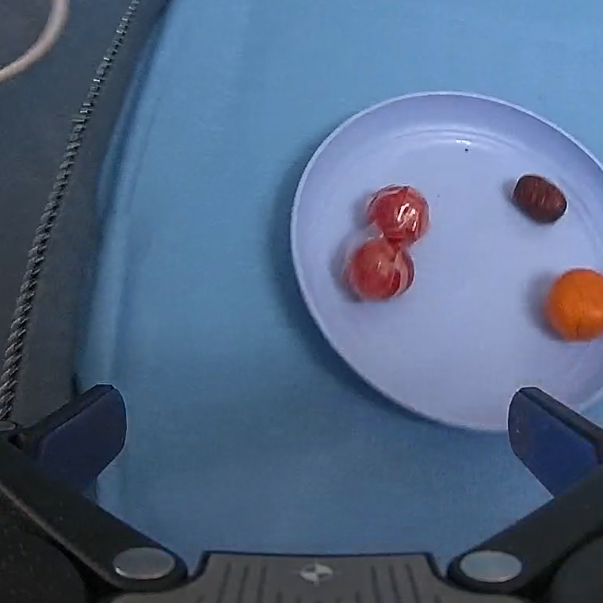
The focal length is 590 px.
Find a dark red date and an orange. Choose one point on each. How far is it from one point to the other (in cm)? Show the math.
Dark red date: pixel (539, 197), depth ≈ 31.4 cm
Orange: pixel (581, 304), depth ≈ 27.3 cm
Difference across the image ≈ 5.7 cm
Depth difference = 31.4 - 27.3 = 4.1 cm
Total distance = √(difference across the image² + depth difference²) = √(5.7² + 4.1²) = 7.0 cm
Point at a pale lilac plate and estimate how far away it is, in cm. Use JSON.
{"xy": [466, 132], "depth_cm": 33.9}
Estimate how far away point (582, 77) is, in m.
0.389
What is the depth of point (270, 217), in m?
0.310
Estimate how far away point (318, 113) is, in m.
0.350
